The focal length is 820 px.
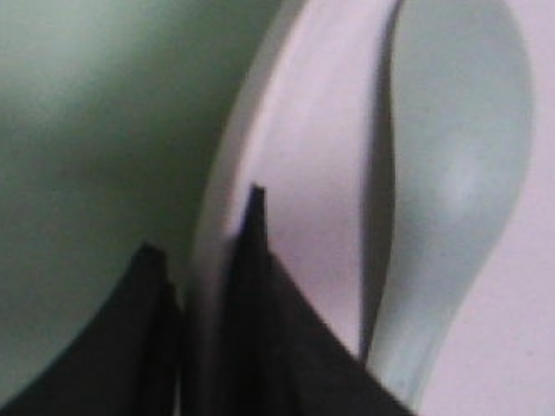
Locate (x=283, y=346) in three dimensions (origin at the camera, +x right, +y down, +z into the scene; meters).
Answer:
(0.001, 0.015, 0.093)

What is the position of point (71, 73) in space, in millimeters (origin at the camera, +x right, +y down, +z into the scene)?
(-34, -22, 134)

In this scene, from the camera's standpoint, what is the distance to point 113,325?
98mm

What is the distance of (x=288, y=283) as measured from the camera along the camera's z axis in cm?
11.1

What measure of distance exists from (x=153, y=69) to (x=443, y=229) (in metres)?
0.069

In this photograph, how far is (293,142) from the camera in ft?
0.500

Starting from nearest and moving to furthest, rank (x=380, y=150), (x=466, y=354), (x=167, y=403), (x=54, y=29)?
(x=167, y=403), (x=54, y=29), (x=380, y=150), (x=466, y=354)

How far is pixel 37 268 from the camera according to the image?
5.30 inches

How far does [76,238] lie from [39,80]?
1.07 inches

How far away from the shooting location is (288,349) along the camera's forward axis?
0.092 m

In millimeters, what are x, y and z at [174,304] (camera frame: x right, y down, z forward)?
(-15, 13, 117)

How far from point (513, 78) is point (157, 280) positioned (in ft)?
0.321

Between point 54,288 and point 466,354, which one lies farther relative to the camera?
point 466,354

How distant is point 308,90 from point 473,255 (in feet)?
0.180

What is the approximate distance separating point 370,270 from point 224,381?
6.6 cm

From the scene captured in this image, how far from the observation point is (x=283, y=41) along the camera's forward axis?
0.409ft

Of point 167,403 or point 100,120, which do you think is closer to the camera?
point 167,403

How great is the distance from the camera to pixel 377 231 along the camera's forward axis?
0.565 ft

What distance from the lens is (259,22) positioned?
0.513 feet

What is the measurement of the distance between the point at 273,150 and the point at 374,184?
0.029 meters

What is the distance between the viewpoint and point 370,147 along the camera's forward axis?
6.53 inches

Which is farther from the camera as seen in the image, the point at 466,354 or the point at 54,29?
the point at 466,354

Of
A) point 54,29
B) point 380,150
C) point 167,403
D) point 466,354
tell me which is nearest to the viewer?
point 167,403
